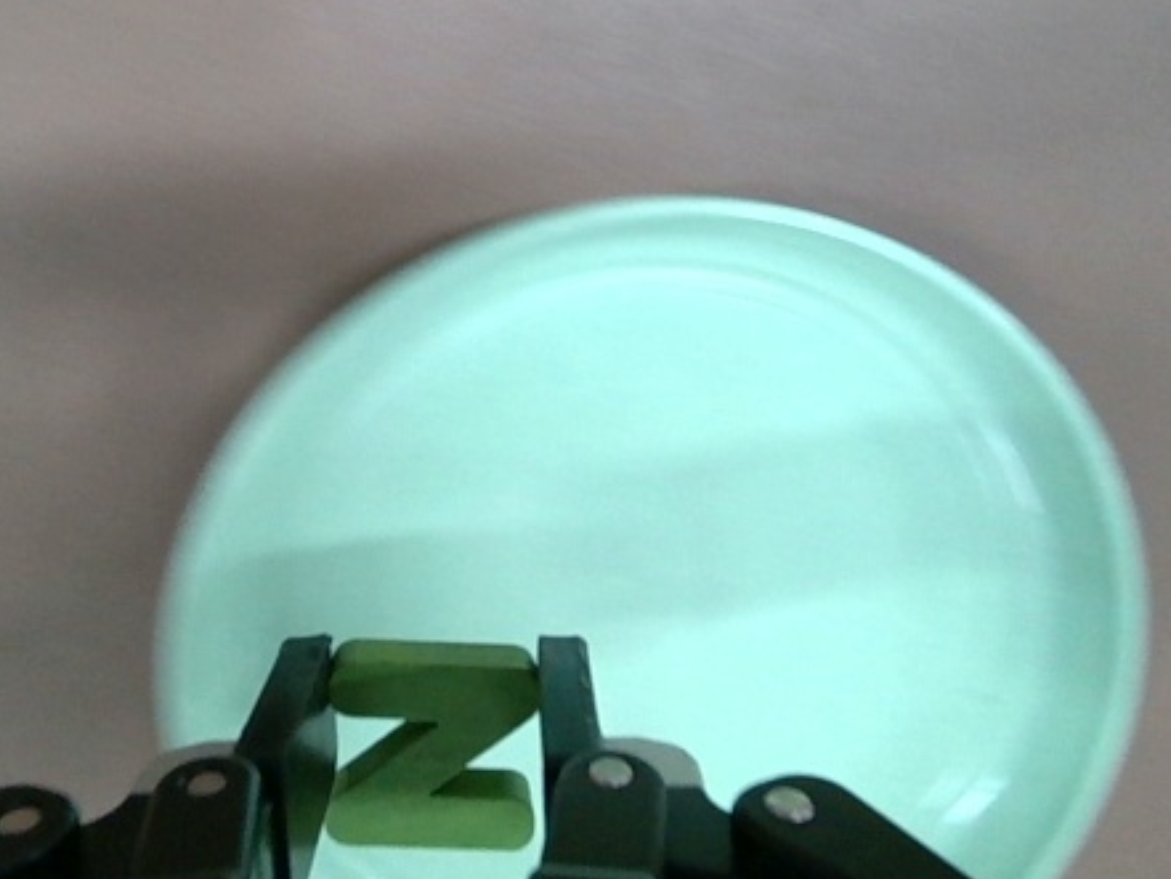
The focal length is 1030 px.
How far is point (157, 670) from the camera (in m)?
0.23
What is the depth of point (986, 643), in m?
0.23
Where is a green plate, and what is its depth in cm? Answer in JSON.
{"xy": [726, 439], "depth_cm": 21.9}
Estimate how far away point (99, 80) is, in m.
0.20
